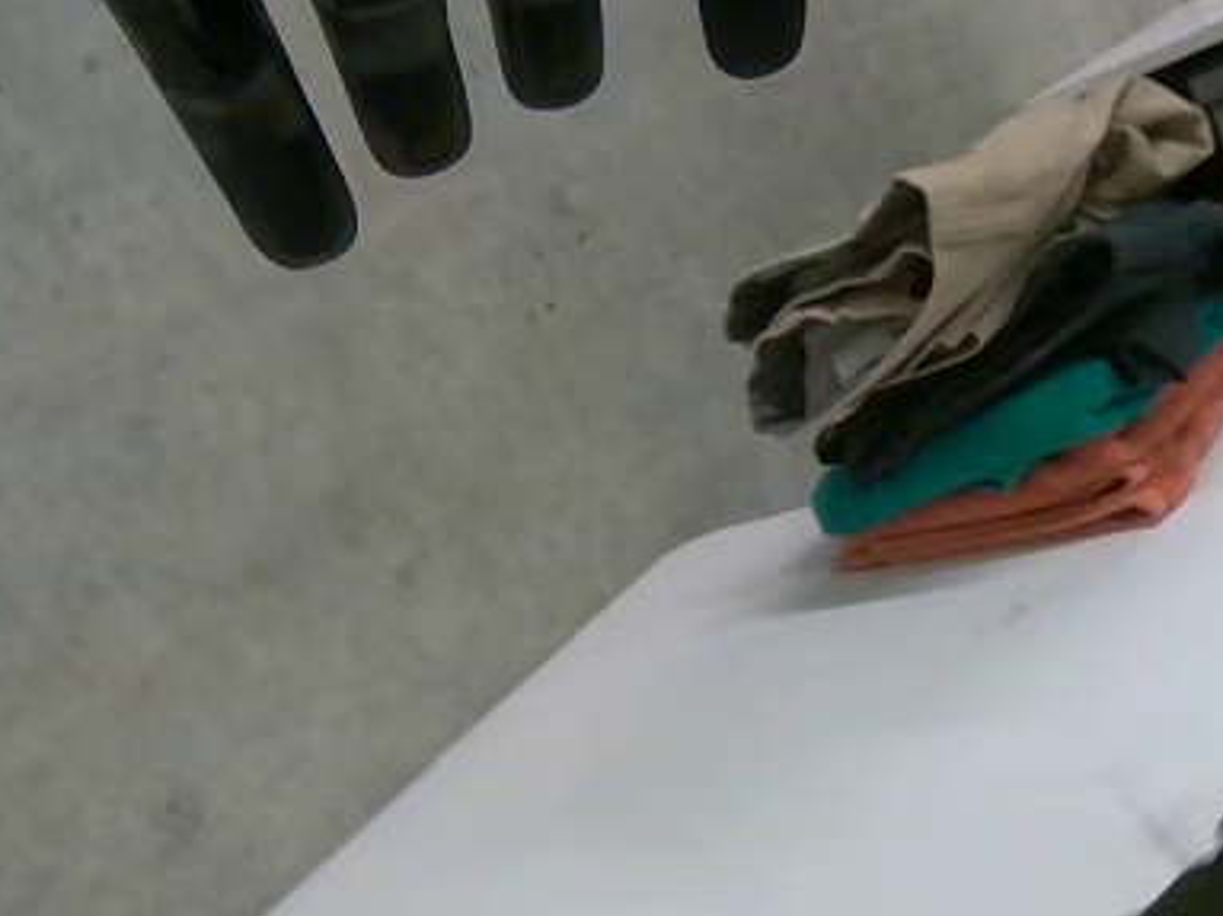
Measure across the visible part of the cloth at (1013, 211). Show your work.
True size ≈ 26.5 cm
Edges: (748, 389), (1183, 98)
Apparent size = √((1183 - 748)² + (389 - 98)²) = 523 px
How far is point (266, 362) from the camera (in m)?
0.744
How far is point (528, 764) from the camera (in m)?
0.702
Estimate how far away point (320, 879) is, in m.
0.688
